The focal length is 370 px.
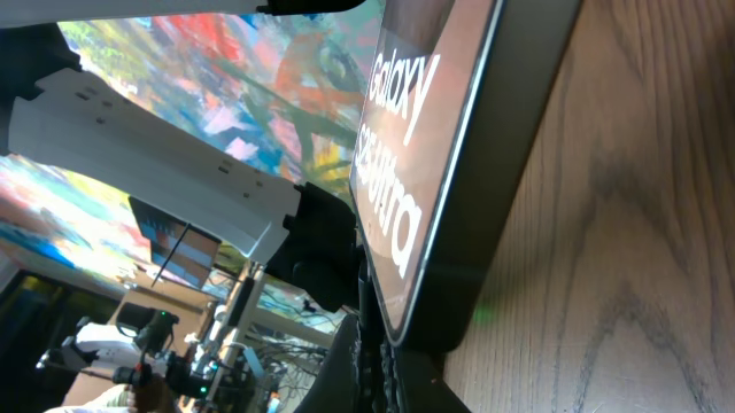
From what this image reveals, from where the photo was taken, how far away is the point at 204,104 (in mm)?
1117

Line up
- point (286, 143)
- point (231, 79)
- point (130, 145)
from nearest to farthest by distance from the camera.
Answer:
1. point (130, 145)
2. point (231, 79)
3. point (286, 143)

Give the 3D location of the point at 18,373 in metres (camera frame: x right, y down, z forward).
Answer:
(-3.382, 1.658, 3.630)

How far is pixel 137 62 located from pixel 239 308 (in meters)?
0.893

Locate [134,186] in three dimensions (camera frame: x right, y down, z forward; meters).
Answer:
(-0.166, -0.013, 0.268)

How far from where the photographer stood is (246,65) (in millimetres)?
948

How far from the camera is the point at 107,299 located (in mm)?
4129

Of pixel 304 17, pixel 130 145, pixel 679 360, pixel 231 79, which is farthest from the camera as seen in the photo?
pixel 231 79

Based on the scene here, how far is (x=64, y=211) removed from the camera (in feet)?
7.906

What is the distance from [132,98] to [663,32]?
132.5cm

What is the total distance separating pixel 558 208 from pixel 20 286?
17.329 ft

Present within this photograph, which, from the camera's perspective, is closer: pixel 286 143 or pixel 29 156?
pixel 29 156

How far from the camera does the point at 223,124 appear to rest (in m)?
1.178

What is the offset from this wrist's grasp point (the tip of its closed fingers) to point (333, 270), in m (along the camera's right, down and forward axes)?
(-0.026, 0.022, 0.228)

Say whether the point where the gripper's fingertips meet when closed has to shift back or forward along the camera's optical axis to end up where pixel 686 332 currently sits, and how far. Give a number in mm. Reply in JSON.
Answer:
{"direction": "forward", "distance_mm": 82}

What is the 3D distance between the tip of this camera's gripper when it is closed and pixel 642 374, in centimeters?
17.5

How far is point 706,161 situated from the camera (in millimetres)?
202

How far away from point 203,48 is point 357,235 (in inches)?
32.55

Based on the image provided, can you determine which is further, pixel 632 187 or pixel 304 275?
pixel 304 275

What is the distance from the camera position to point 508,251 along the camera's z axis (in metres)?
0.312

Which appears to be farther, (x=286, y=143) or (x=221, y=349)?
(x=221, y=349)

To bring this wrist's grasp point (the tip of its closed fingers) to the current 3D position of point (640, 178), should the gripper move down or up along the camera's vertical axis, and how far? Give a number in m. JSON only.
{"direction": "up", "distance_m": 0.051}

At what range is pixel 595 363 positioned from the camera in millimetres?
208

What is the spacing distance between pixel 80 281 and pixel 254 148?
3.909 meters

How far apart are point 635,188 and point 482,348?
0.514 ft

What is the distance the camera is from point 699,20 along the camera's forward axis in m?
0.244

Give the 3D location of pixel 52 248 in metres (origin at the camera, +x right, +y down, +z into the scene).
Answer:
(-2.833, 0.399, 3.351)
